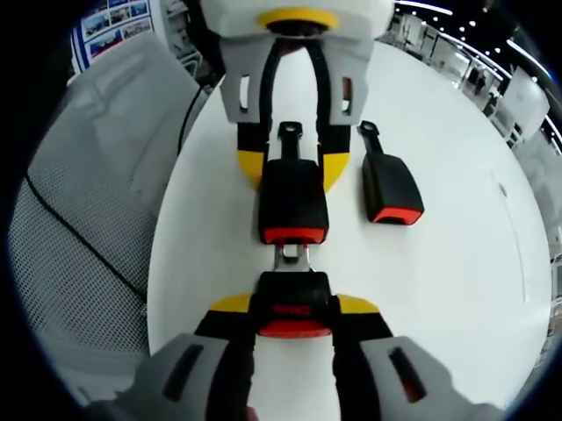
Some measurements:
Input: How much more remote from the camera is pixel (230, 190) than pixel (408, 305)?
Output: 50 mm
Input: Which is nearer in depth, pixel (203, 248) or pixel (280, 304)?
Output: pixel (280, 304)
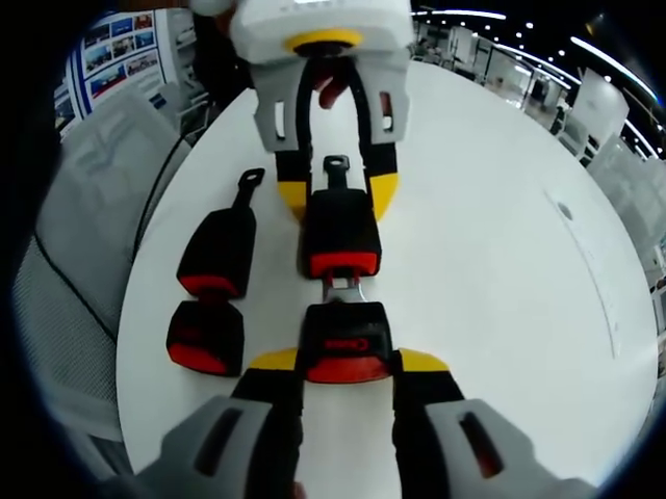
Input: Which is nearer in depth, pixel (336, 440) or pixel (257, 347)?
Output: pixel (336, 440)
